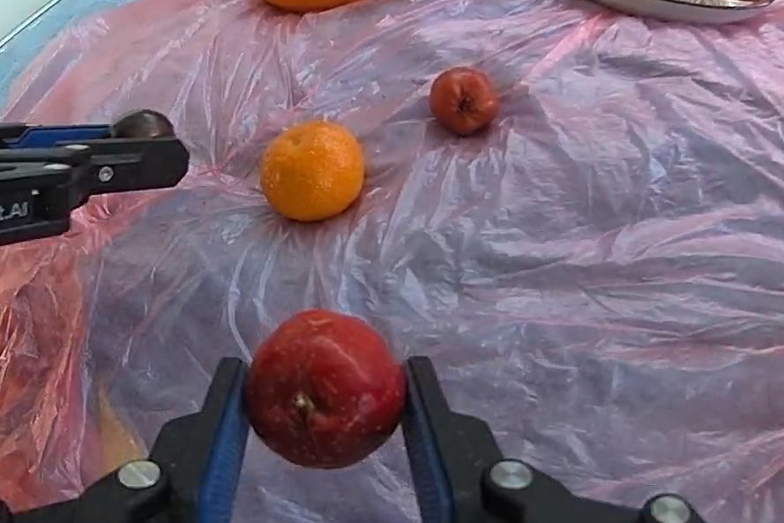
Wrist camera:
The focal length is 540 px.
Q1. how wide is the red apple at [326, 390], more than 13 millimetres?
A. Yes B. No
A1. A

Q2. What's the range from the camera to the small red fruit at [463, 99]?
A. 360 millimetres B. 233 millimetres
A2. B

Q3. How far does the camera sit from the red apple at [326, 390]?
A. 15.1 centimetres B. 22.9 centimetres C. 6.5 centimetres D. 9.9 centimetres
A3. D

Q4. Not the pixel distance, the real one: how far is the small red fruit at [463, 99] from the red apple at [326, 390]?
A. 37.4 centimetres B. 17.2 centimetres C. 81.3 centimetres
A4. B

